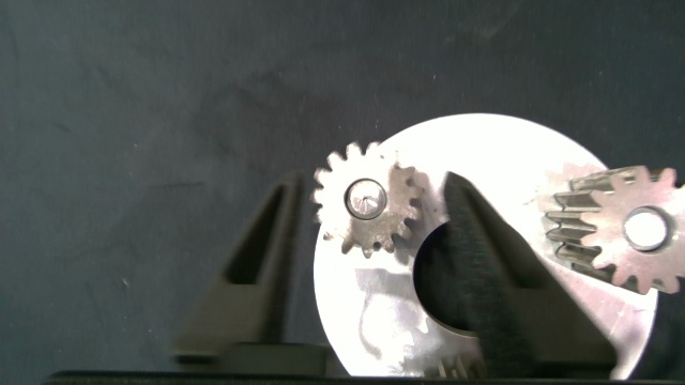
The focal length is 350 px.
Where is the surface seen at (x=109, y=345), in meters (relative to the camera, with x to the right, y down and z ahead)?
(-0.116, 0.077, 0.171)

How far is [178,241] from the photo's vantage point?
16.8cm

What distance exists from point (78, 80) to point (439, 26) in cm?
18.3

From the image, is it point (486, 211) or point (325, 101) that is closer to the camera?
point (486, 211)

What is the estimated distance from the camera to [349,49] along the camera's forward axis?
0.16 metres

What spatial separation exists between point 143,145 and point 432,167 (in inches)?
5.52

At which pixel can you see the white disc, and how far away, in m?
(492, 160), 0.143 m

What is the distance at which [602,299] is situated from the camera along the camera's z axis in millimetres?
135

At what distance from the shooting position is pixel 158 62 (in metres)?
0.17

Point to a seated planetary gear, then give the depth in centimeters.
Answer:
[367,200], 11.8 centimeters

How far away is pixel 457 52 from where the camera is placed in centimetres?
15.3

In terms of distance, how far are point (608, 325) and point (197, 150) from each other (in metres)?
0.19

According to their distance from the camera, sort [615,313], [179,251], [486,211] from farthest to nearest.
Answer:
[179,251], [615,313], [486,211]

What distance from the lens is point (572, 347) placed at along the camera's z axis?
0.217 ft

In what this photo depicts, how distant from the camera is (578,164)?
13.7cm

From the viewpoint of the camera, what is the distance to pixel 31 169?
18.1cm

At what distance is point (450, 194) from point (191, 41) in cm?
14.6

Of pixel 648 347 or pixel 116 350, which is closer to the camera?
pixel 648 347

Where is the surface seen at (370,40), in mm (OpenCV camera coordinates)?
(13, -70, 159)
